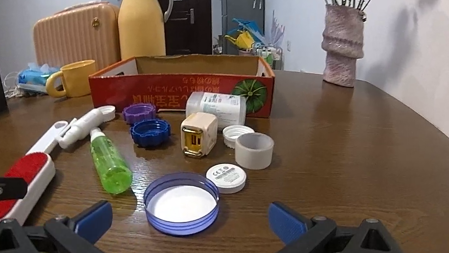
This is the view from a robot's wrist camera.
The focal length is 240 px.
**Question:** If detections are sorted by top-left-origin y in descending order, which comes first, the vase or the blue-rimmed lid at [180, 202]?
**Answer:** the blue-rimmed lid

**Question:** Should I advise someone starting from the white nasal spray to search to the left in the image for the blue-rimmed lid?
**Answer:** no

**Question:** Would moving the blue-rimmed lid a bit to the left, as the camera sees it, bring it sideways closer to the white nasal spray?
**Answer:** yes

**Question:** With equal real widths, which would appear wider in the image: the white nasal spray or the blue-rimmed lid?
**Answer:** the blue-rimmed lid

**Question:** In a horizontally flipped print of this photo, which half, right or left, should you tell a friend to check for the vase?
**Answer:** left

